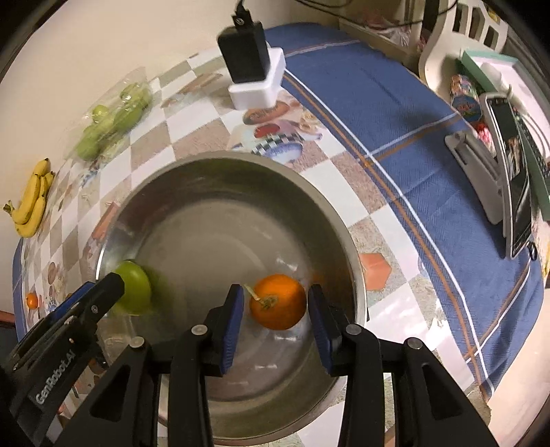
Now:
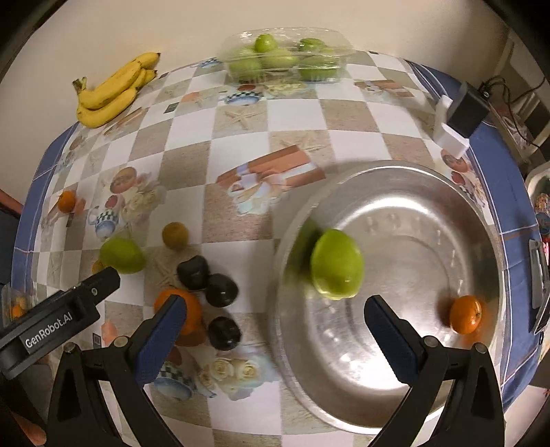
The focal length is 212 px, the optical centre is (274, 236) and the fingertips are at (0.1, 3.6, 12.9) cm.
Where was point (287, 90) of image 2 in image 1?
[113, 151]
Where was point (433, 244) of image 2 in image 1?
[232, 226]
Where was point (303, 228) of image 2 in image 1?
[103, 271]
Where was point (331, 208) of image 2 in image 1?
[120, 245]
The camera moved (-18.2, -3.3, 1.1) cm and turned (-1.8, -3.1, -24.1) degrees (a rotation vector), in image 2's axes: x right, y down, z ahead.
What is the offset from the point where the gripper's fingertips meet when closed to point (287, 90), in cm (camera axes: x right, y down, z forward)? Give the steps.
In image 1: (113, 151)
Lens distortion: too large to triangulate
Depth ≈ 23.8 cm
Right of the camera ≈ 1.8 cm
Down from the camera ≈ -19.9 cm
From the fingertips = (right, down, depth) − fingertips = (1.8, -19.9, 23.8) − (0.1, 3.6, 12.9) = (1.7, -23.5, 10.9) cm
Between the fingers? no
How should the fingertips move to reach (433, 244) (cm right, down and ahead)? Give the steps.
In image 1: (232, 226)
Lens distortion: too large to triangulate
Depth ≈ 16.4 cm
Right of the camera ≈ 15.7 cm
Down from the camera ≈ 0.8 cm
From the fingertips = (right, down, depth) − fingertips = (15.7, 0.8, 16.4) − (0.1, 3.6, 12.9) = (15.6, -2.8, 3.5) cm
Between the fingers? no
